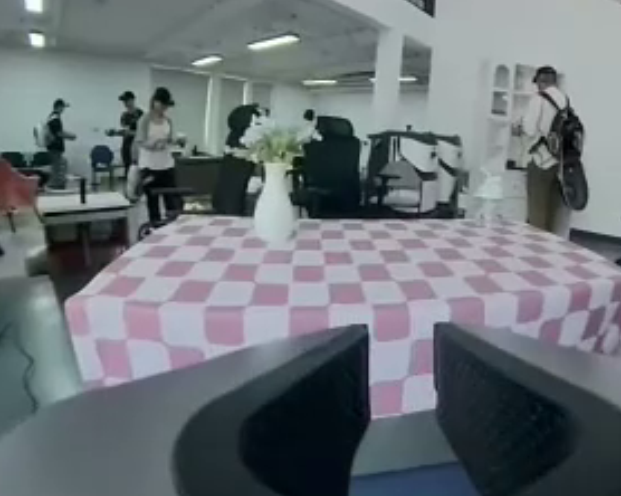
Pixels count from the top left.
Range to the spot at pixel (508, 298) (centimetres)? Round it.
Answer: 58
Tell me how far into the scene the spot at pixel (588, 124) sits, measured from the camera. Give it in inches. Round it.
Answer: 101
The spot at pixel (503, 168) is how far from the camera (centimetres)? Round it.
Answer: 298
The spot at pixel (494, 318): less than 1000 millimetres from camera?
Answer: yes
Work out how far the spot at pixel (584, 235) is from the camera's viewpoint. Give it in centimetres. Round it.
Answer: 292
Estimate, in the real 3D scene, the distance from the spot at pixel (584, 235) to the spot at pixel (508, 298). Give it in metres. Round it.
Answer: 3.49
